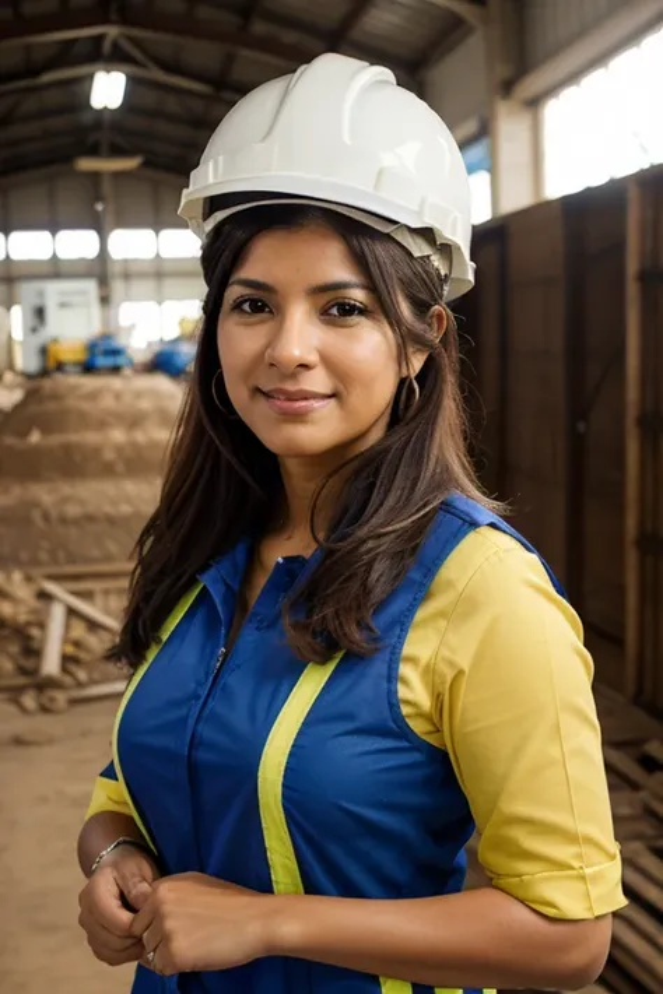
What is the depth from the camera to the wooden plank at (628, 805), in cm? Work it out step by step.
Opposite edges: (610, 804), (642, 804)
Physical span across the view ≈ 14.5 cm
Span in pixels = 642 - 610 = 32 px
Focal length ≈ 1080 px
Depth = focal length · physical span / span in pixels = 1080 · 14.5 / 32 = 489.4 cm
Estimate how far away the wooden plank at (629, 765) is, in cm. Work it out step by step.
Opposite edges: (603, 748), (647, 783)
Physical span across the view ≈ 27.6 cm
Span in pixels = √((647 - 603)² + (783 - 748)²) = 56 px
Depth = focal length · physical span / span in pixels = 1080 · 27.6 / 56 = 532.3 cm
